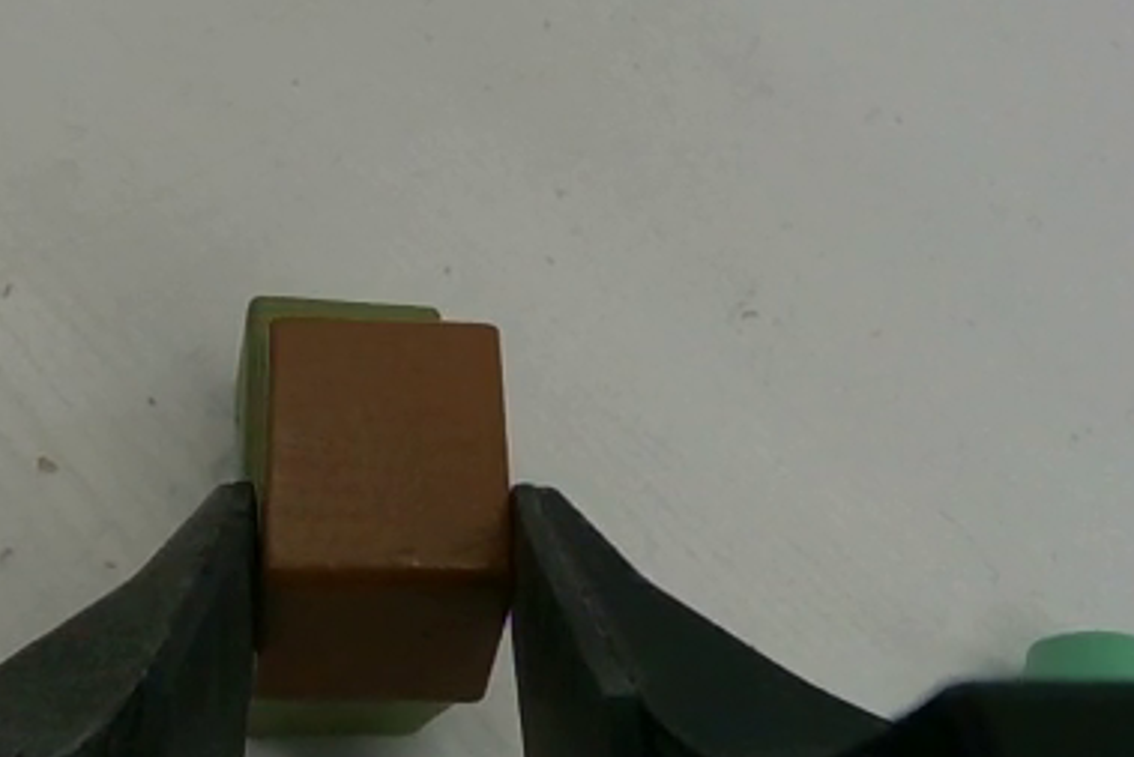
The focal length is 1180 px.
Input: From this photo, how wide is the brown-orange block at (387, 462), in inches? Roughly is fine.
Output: 1 in wide.
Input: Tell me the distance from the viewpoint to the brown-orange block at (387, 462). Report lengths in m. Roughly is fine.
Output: Somewhere near 0.14 m.
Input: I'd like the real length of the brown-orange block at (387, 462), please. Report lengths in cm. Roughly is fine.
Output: 5 cm.
